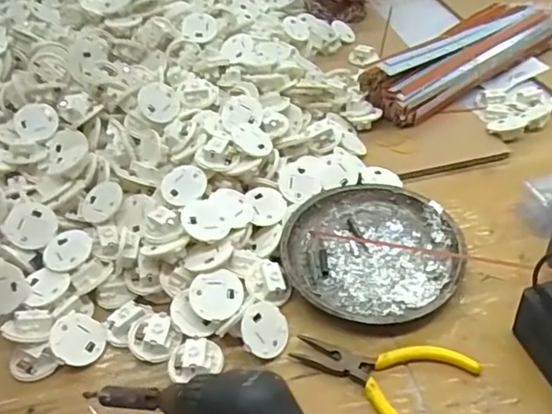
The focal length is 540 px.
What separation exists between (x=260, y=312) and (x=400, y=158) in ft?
0.78

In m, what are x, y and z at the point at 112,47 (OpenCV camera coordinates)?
(-0.164, -0.160, 0.552)

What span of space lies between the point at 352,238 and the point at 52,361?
0.819ft

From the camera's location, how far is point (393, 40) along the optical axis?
0.76m

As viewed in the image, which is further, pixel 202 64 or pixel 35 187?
pixel 202 64

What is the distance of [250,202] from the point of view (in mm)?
468

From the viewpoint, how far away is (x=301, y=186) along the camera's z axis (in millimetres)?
483

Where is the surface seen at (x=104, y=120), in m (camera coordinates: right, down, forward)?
(-0.162, -0.082, 0.523)

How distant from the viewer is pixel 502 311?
15.55 inches

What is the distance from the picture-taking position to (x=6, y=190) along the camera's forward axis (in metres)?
0.48

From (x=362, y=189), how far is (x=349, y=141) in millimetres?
80

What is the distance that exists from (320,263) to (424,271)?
0.273ft

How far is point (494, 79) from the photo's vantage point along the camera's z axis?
2.098 ft

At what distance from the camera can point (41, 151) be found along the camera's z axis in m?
0.51

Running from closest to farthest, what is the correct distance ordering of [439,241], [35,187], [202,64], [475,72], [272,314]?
[272,314], [439,241], [35,187], [202,64], [475,72]

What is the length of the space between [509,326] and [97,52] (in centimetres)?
45.4

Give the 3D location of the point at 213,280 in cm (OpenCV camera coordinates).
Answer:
(-4.6, 5.5, 40.7)

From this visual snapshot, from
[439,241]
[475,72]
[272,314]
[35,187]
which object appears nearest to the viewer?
[272,314]

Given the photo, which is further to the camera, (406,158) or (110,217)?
(406,158)

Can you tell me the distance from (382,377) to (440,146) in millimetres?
276

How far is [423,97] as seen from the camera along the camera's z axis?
0.57 meters

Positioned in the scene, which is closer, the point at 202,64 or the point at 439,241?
the point at 439,241

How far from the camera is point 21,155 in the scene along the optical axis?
50.2 centimetres
